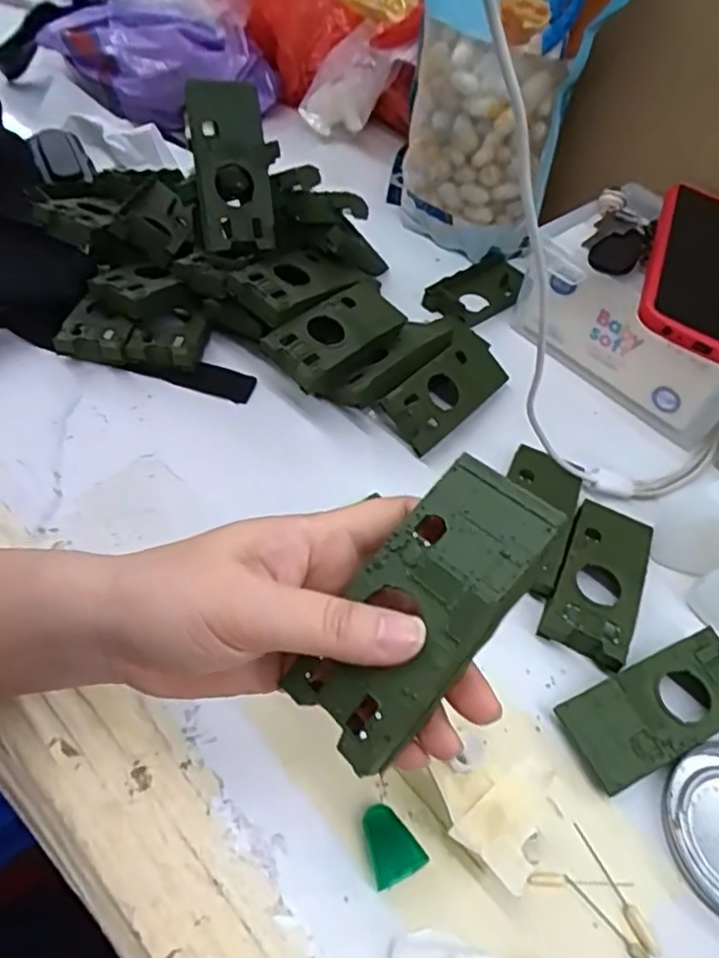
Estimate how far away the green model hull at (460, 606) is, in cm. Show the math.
Opposite edges: (534, 493), (337, 748)
Physical span: about 10.7 cm
Apparent span = sqrt((534 - 337)^2 + (748 - 493)^2) = 322 px
Focal length: about 640 px
Depth = focal length * physical span / apparent span = 640 * 10.7 / 322 = 21.3 cm
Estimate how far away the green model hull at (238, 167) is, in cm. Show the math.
Opposite edges: (226, 81), (245, 252)
Physical span: about 11.4 cm
Apparent span = sqrt((245 - 226)^2 + (252 - 81)^2) = 172 px
Depth = focal length * physical span / apparent span = 640 * 11.4 / 172 = 42.4 cm
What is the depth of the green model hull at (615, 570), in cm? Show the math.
Opposite edges: (627, 516), (579, 652)
Physical span: about 8.4 cm
Apparent span = sqrt((627 - 579)^2 + (652 - 516)^2) = 144 px
Depth = focal length * physical span / apparent span = 640 * 8.4 / 144 = 37.3 cm
